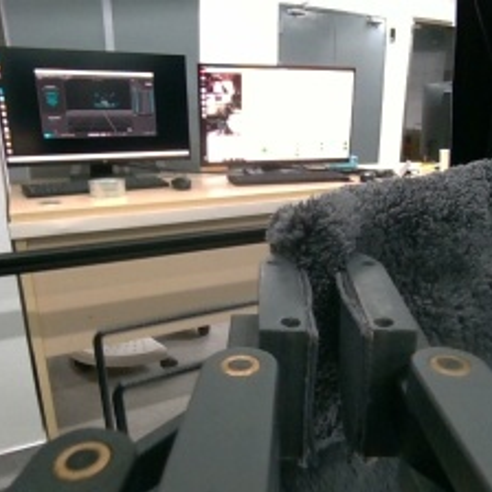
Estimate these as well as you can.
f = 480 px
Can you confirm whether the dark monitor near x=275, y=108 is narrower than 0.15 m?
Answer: nope
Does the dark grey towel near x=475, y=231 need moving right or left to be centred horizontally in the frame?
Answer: left
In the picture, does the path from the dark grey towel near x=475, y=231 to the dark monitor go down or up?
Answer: up
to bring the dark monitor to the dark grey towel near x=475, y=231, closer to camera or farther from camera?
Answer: closer
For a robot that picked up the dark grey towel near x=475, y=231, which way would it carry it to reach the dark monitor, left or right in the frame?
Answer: left
